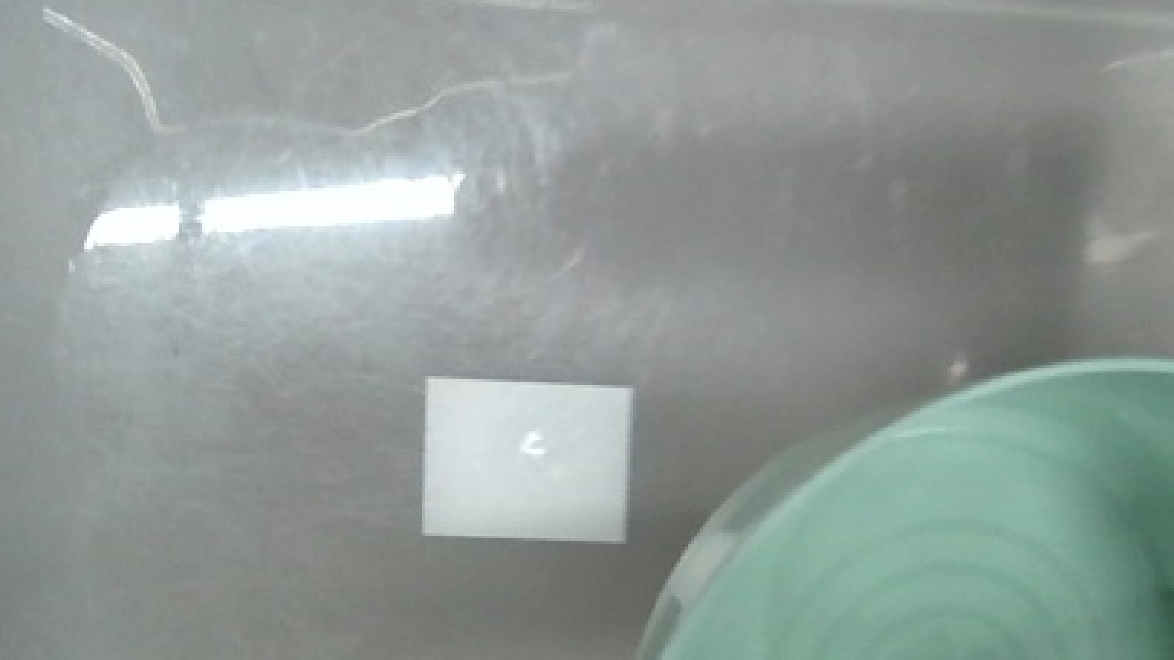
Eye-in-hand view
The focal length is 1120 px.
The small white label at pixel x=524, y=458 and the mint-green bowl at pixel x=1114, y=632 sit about 124mm from each other.
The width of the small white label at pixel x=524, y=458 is 44mm.
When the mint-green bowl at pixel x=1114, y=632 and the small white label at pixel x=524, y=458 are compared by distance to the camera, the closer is the mint-green bowl.
